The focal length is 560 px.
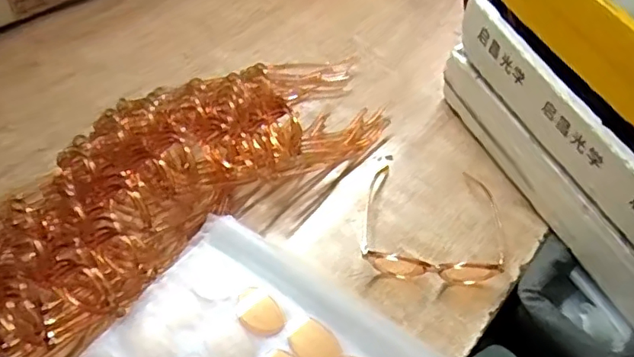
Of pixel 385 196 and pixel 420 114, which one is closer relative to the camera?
pixel 385 196

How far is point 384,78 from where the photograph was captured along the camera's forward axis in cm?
80.7

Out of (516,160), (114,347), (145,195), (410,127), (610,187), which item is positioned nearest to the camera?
(114,347)

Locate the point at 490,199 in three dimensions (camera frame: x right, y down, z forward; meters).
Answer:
(0.202, 0.024, 0.651)

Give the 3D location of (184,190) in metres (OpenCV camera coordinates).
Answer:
(-0.141, 0.012, 0.592)

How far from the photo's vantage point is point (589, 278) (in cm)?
60.0

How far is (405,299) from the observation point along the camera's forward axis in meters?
0.575

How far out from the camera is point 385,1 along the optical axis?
0.938 meters

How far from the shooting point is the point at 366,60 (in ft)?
2.730

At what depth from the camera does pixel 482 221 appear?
2.095 ft

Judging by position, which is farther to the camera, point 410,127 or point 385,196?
point 410,127

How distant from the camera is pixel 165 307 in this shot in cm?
49.4

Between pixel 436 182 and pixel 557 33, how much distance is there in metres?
0.219

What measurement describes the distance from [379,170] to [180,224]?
0.245m

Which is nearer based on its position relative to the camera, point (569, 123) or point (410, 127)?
point (569, 123)

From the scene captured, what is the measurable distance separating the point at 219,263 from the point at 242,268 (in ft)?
0.076

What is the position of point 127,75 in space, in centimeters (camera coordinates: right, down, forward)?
(-26.2, -14.2, 77.7)

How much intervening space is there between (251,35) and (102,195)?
1.285 feet

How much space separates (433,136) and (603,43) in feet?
0.859

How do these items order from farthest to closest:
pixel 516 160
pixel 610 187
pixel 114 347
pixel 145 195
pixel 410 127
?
pixel 410 127 → pixel 516 160 → pixel 145 195 → pixel 610 187 → pixel 114 347

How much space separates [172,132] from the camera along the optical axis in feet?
2.021

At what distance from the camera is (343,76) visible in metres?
0.791

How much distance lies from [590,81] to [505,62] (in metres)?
0.105
